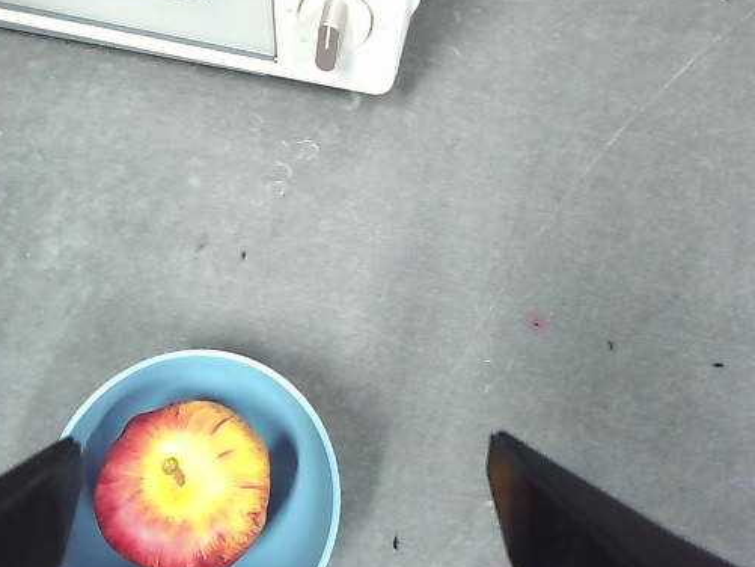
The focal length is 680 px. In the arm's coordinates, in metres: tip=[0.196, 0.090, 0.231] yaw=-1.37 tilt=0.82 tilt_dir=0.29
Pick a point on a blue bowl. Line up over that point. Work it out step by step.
Blue bowl: at (311, 530)
Going straight down, the gripper lands at: (322, 542)
Gap right in the picture: about -0.005 m
Gap up in the picture: about 0.006 m
Picture right, in the arm's axes = (cos(yaw), sin(yaw)) = (cos(-1.37), sin(-1.37)) = (0.199, -0.980)
Picture up, in the arm's axes = (-sin(yaw), cos(yaw)) = (0.980, 0.199)
Move = gap right * picture right + gap up * picture up = -0.005 * (0.199, -0.980) + 0.006 * (0.980, 0.199) = (0.005, 0.006) m
Target = tip + move = (0.196, 0.090) + (0.005, 0.006) = (0.201, 0.096) m
Distance to move = sqrt(0.005^2 + 0.006^2) = 0.008 m
Already lined up (within 0.02 m)? 0.008 < 0.02, so yes
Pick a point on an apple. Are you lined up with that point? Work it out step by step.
Apple: at (184, 487)
Going straight down, the gripper lands at: (322, 542)
Gap right in the picture: about -0.053 m
Gap up in the picture: about 0.019 m
Picture right, in the arm's axes = (cos(yaw), sin(yaw)) = (cos(-1.37), sin(-1.37)) = (0.199, -0.980)
Picture up, in the arm's axes = (-sin(yaw), cos(yaw)) = (0.980, 0.199)
Move = gap right * picture right + gap up * picture up = -0.053 * (0.199, -0.980) + 0.019 * (0.980, 0.199) = (0.008, 0.056) m
Target = tip + move = (0.196, 0.090) + (0.008, 0.056) = (0.204, 0.146) m
Distance to move = sqrt(0.008^2 + 0.056^2) = 0.057 m
Lined up (within 0.02 m)? 0.057 >= 0.02, so no
